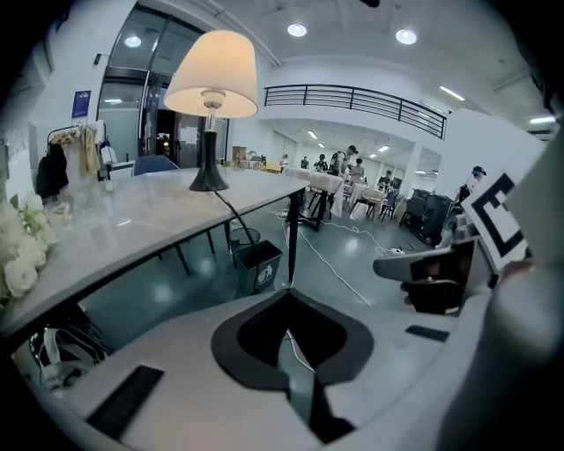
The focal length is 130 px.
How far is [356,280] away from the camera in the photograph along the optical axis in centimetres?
103.0

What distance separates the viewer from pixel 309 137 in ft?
15.950

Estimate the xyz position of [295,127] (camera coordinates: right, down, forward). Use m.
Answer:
(0.437, -3.629, 4.348)

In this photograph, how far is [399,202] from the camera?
2932mm

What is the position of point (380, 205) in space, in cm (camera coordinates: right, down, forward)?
(199.7, -37.7, 240.4)

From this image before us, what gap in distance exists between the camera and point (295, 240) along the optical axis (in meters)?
0.759

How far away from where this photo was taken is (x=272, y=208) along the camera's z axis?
2.293m

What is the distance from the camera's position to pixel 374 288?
3.125ft

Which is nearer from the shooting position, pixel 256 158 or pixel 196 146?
pixel 196 146

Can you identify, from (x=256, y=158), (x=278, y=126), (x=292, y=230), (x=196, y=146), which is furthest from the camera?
(x=278, y=126)

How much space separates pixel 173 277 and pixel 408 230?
4.145 metres

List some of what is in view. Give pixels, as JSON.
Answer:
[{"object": "black waste bin", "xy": [256, 264]}]

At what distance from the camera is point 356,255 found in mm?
1381

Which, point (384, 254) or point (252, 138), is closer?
point (384, 254)

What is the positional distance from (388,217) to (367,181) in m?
2.385

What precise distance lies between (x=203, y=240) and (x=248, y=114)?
4.165 feet

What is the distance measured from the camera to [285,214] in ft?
6.954

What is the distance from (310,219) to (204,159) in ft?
6.066
